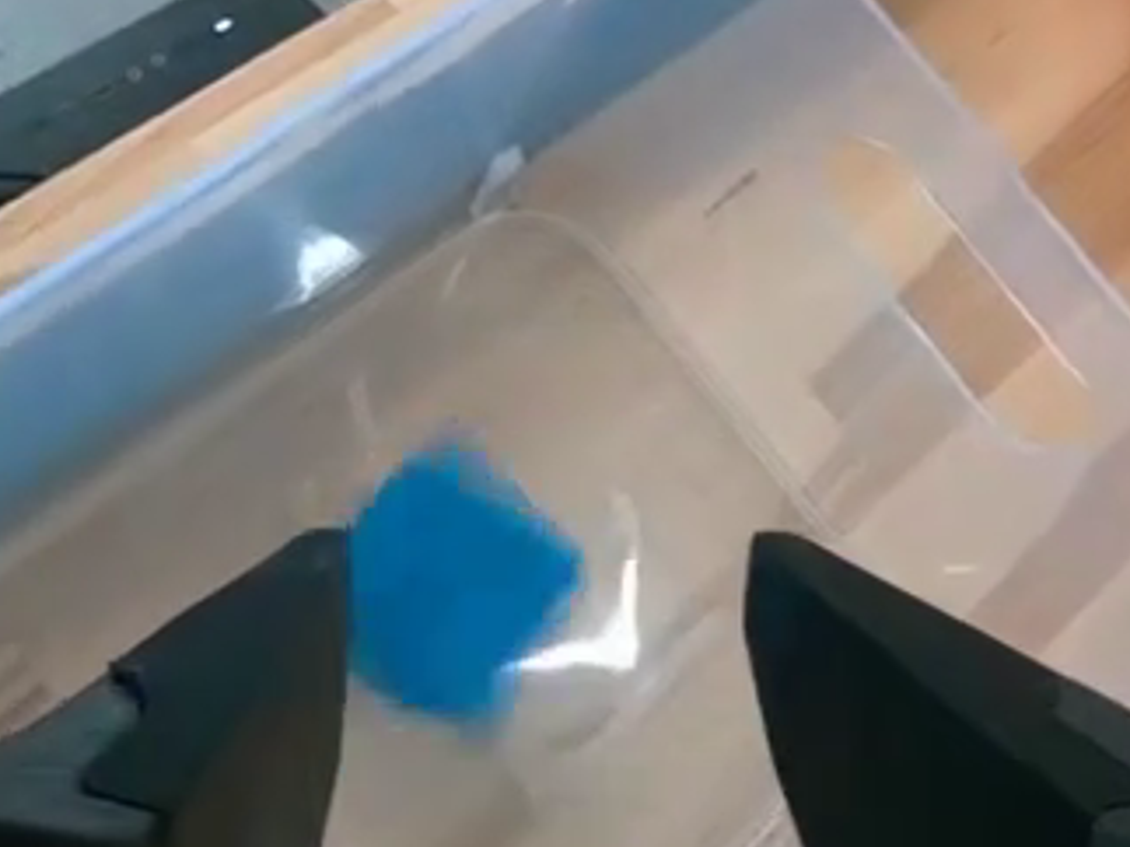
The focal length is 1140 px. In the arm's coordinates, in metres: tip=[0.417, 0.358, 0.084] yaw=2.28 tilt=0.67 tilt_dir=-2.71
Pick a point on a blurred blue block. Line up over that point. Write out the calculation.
Blurred blue block: at (460, 575)
Spot straight below the gripper: (467, 632)
Gap right in the image: about -0.001 m
Gap up in the image: about 0.008 m
Image right, in the arm's axes = (cos(yaw), sin(yaw)) = (cos(2.28), sin(2.28)) = (-0.651, 0.759)
Image up, in the arm's axes = (-sin(yaw), cos(yaw)) = (-0.759, -0.651)
Move = gap right * image right + gap up * image up = -0.001 * (-0.651, 0.759) + 0.008 * (-0.759, -0.651) = (-0.005, -0.006) m
New position = tip + move = (0.417, 0.358) + (-0.005, -0.006) = (0.412, 0.352) m
Length of the move = sqrt((-0.005)^2 + (-0.006)^2) = 0.008 m
Lined up already (within 0.02 m)? 0.008 < 0.02, so yes
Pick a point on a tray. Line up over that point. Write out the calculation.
Tray: at (984, 453)
Spot straight below the gripper: (467, 632)
Gap right in the image: about 0.117 m
Gap up in the image: about 0.042 m
Image right, in the arm's axes = (cos(yaw), sin(yaw)) = (cos(2.28), sin(2.28)) = (-0.651, 0.759)
Image up, in the arm's axes = (-sin(yaw), cos(yaw)) = (-0.759, -0.651)
Move = gap right * image right + gap up * image up = 0.117 * (-0.651, 0.759) + 0.042 * (-0.759, -0.651) = (-0.108, 0.061) m
New position = tip + move = (0.417, 0.358) + (-0.108, 0.061) = (0.309, 0.419) m
Length of the move = sqrt((-0.108)^2 + 0.061^2) = 0.124 m
Lined up already (within 0.02 m)? 0.124 >= 0.02, so no
